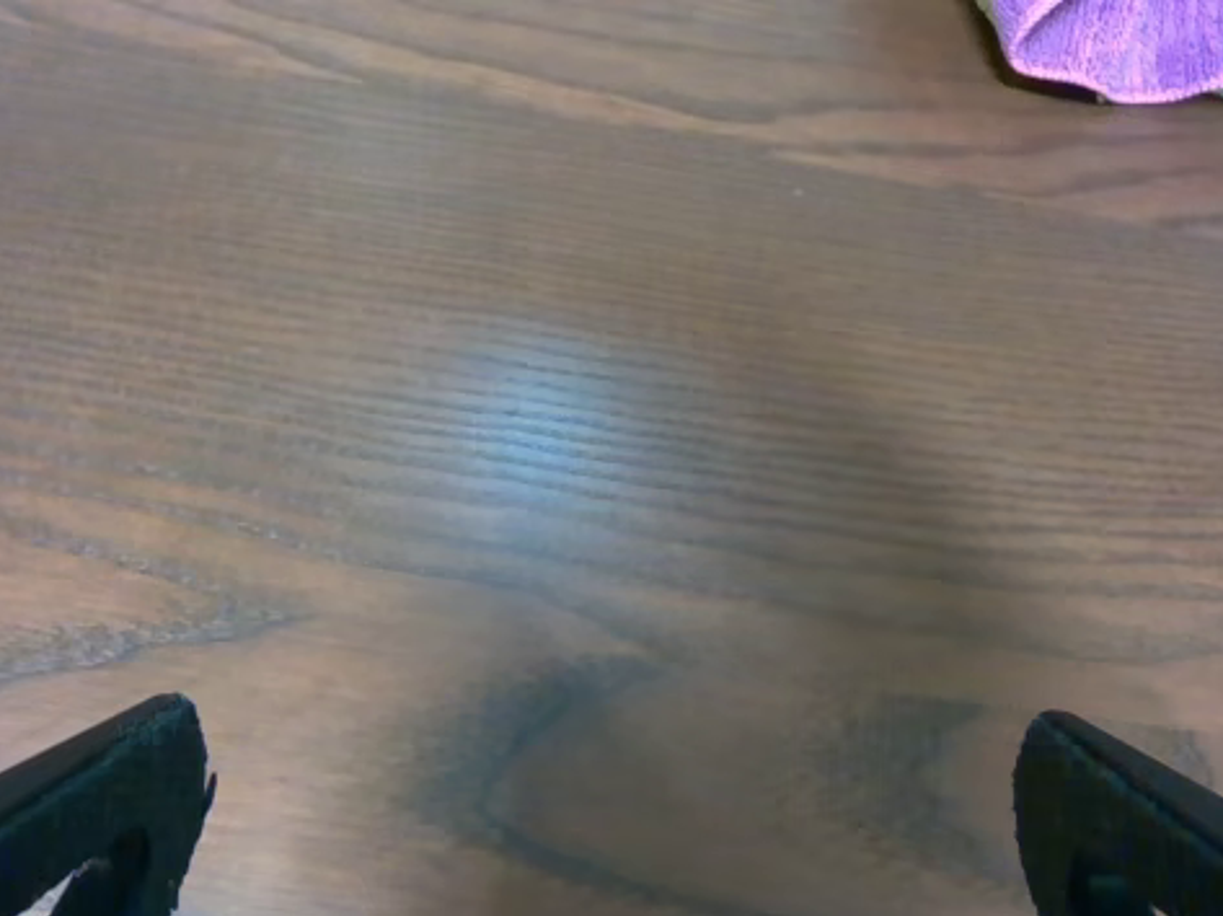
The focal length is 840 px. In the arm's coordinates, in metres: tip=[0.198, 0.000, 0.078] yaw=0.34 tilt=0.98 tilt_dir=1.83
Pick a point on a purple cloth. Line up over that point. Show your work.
Purple cloth: pixel (1146, 50)
Where the gripper would land: (550, 861)
Offset right in the image ≈ 0.210 m
Offset up in the image ≈ 0.273 m
Image right, in the arm's axes = (cos(yaw), sin(yaw)) = (cos(0.34), sin(0.34)) = (0.943, 0.333)
Image up, in the arm's axes = (-sin(yaw), cos(yaw)) = (-0.333, 0.943)
Move = offset right × image right + offset up × image up = 0.210 × (0.943, 0.333) + 0.273 × (-0.333, 0.943) = (0.107, 0.327) m
Target = tip + move = (0.198, 0.000) + (0.107, 0.327) = (0.305, 0.327) m
Length of the move = √(0.107² + 0.327²) = 0.344 m
Lined up already (within 0.02 m)? 0.344 ≥ 0.02, so no
